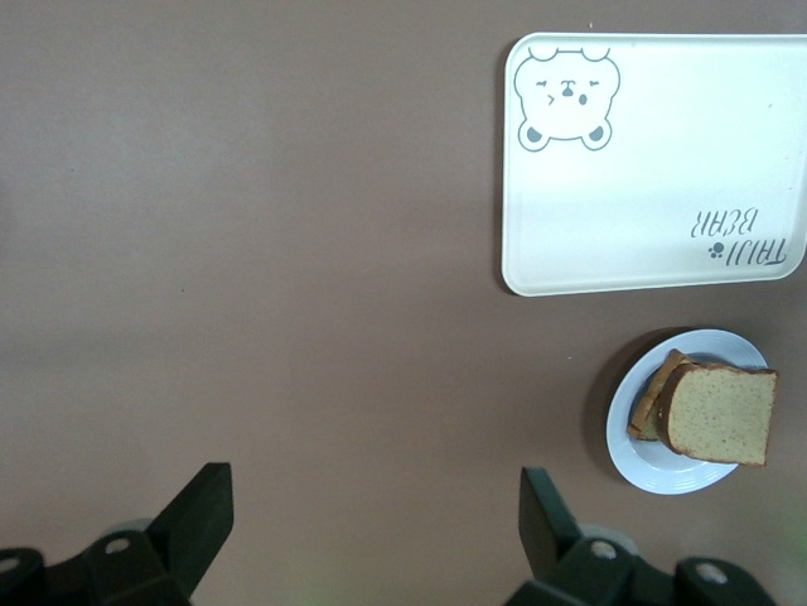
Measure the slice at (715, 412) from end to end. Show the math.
Physical size ≈ 10.8 cm
Edge pixels: (711, 461), (720, 365)
Apparent size = √((720 − 711)² + (461 − 365)²) = 96 px
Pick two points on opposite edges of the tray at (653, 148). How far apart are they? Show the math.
Physical size ≈ 26.8 cm
Edge pixels: (654, 35), (654, 287)
Apparent size = 287 − 35 = 252 px
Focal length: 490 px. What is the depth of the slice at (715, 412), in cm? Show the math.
Depth = focal length × physical size ÷ apparent size = 490 × 10.8 ÷ 96 = 55.1 cm
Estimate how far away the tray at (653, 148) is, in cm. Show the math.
Depth = focal length × physical size ÷ apparent size = 490 × 26.8 ÷ 252 = 52.1 cm
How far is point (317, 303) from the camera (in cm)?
52.3
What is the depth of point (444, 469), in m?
0.597
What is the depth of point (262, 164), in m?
0.481
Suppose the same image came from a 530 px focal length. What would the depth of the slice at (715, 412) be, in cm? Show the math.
Depth = focal length × physical size ÷ apparent size = 530 × 10.8 ÷ 96 = 59.6 cm
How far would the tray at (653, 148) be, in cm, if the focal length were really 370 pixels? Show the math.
Depth = focal length × physical size ÷ apparent size = 370 × 26.8 ÷ 252 = 39.3 cm
